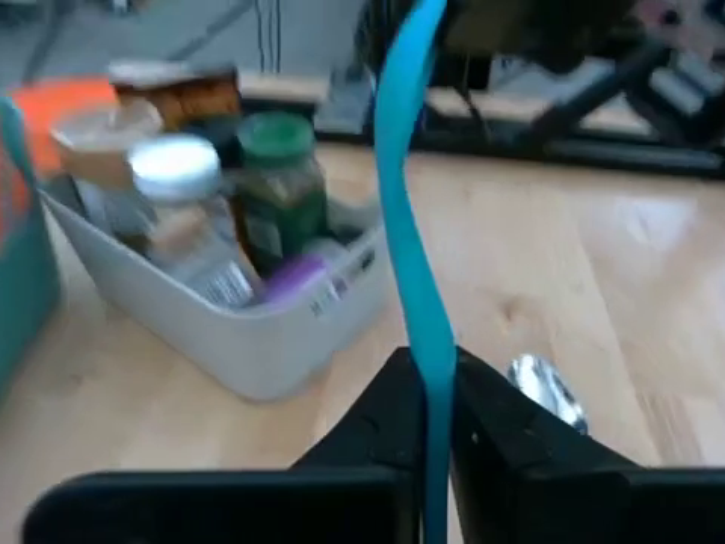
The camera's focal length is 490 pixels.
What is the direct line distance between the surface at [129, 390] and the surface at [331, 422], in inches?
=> roughly 4.6 in
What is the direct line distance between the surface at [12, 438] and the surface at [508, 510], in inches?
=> roughly 11.3 in
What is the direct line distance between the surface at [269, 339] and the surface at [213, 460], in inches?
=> roughly 2.9 in
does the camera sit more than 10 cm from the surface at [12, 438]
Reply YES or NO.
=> YES
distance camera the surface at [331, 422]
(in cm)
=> roughly 27.0 cm
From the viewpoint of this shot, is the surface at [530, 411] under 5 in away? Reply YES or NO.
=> YES
